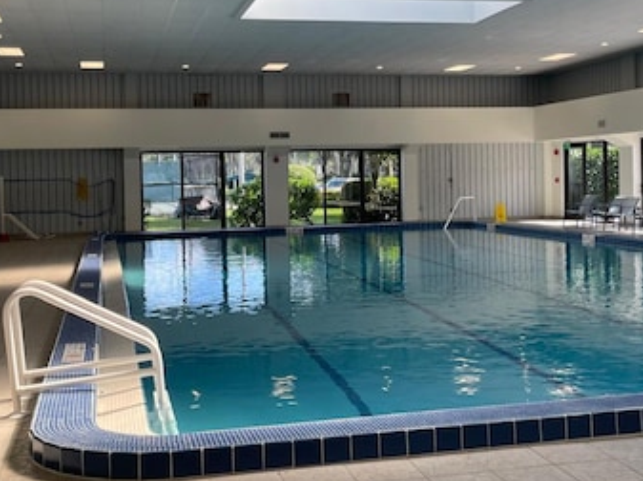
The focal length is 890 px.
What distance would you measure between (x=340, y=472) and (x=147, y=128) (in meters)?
16.6

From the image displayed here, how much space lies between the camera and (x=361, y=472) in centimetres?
371

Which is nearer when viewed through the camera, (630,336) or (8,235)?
(630,336)

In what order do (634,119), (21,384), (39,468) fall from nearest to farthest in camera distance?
(39,468) < (21,384) < (634,119)

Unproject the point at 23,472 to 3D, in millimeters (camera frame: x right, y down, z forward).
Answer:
(-1250, 970, 3848)

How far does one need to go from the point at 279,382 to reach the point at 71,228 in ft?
48.9

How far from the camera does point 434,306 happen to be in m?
9.43

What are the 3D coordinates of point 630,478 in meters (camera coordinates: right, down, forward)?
(1.21, 0.93, 3.51)

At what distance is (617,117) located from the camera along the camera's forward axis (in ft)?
59.0

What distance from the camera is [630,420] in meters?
4.10

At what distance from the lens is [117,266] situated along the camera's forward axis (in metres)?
12.9

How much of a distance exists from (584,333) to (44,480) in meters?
5.29

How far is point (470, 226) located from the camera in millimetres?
20963

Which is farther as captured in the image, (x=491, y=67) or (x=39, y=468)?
(x=491, y=67)

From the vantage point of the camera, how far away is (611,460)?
373 centimetres

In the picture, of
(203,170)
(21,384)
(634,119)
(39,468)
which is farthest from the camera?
(203,170)

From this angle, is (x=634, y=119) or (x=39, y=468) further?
(x=634, y=119)

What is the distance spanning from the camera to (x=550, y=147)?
22419mm

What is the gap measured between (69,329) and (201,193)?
568 inches

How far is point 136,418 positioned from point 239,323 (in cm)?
355

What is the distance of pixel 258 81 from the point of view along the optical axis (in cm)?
2056

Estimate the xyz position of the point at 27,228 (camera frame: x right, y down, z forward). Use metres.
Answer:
(-6.43, -0.29, 19.69)

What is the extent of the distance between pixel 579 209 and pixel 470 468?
1934 centimetres
